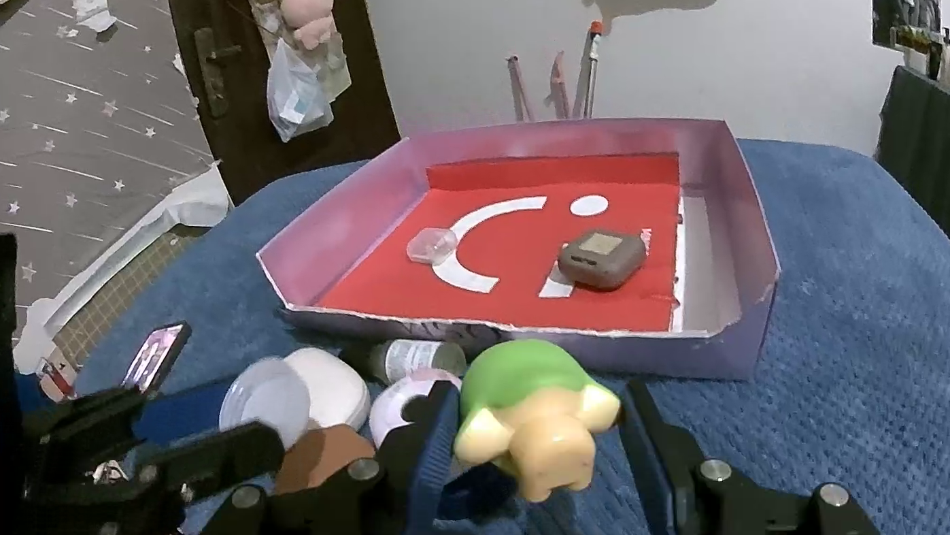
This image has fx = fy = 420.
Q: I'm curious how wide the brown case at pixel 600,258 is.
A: Close to 5.3 cm.
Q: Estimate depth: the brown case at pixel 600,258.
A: Roughly 25.2 cm from the viewpoint.
